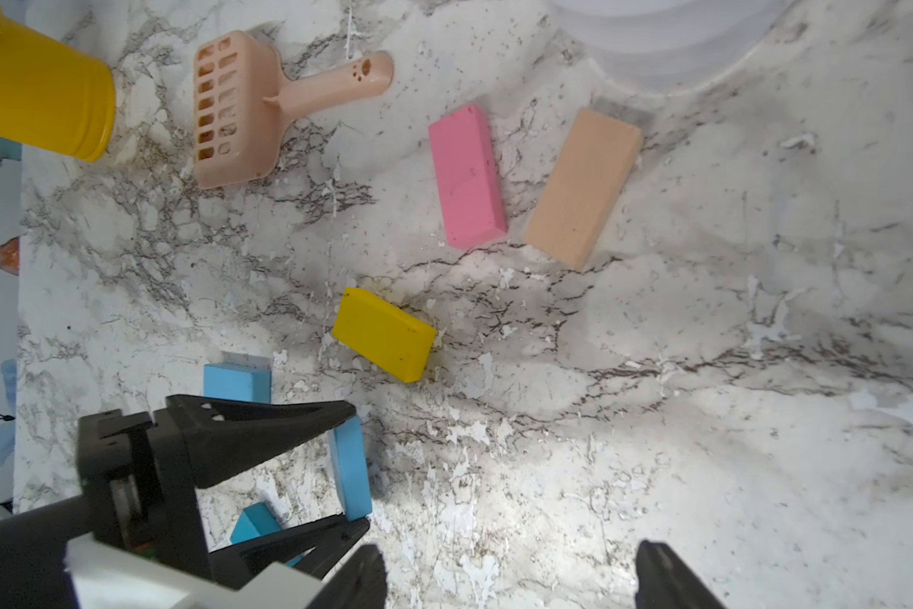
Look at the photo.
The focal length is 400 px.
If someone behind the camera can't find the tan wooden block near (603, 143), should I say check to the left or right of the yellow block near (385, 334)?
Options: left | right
right
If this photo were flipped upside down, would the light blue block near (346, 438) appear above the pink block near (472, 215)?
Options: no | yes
yes
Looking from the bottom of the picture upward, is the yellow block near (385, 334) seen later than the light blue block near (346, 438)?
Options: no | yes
yes
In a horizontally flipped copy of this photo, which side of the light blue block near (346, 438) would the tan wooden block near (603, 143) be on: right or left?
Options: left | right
left
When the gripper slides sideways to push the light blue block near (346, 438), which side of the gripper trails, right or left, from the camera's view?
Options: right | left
right
